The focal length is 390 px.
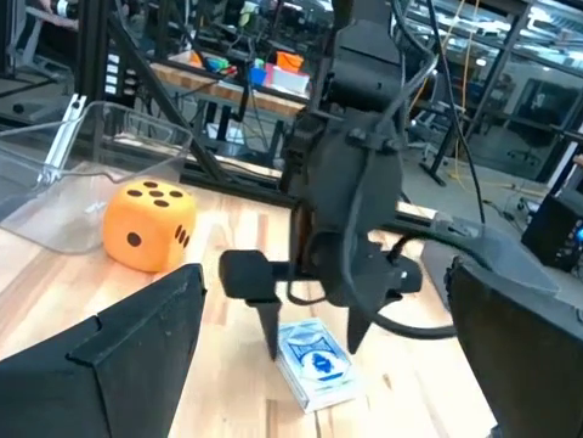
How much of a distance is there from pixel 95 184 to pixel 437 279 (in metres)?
0.488

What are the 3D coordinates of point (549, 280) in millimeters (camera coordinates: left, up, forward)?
(-368, -87, 559)

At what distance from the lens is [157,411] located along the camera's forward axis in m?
0.079

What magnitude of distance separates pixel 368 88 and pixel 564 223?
356.2 cm

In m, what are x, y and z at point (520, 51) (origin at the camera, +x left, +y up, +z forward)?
(-2.719, 1.983, 4.632)

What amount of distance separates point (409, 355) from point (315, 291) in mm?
136

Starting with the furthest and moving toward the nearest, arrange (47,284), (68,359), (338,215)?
(47,284) → (338,215) → (68,359)

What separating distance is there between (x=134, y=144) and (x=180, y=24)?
5.115ft

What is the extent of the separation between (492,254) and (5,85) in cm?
393.1

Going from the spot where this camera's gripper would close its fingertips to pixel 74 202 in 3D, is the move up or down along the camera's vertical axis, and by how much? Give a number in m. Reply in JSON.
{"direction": "up", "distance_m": 0.035}

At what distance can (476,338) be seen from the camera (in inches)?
3.61

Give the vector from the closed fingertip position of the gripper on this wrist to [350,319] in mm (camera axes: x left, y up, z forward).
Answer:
(-48, -83, 291)

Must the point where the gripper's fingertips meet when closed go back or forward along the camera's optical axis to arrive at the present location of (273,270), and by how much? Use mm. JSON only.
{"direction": "forward", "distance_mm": 230}

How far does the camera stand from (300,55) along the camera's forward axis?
7.061 ft

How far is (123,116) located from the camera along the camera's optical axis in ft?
2.083

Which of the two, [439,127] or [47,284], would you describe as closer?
[47,284]

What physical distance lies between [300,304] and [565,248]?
3.440 meters

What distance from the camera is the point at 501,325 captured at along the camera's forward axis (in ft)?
0.271

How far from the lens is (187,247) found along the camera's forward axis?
52.1 cm

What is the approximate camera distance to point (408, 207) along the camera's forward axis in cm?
87.9

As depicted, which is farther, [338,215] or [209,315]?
[209,315]

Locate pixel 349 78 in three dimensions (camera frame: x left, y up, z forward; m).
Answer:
(-0.045, 0.109, 0.306)

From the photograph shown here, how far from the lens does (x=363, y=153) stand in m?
0.255

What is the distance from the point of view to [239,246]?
1.834ft

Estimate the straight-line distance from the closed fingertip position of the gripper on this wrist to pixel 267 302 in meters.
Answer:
0.230

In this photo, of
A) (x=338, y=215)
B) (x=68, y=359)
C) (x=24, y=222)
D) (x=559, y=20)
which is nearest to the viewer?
(x=68, y=359)

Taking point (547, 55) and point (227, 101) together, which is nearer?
point (227, 101)
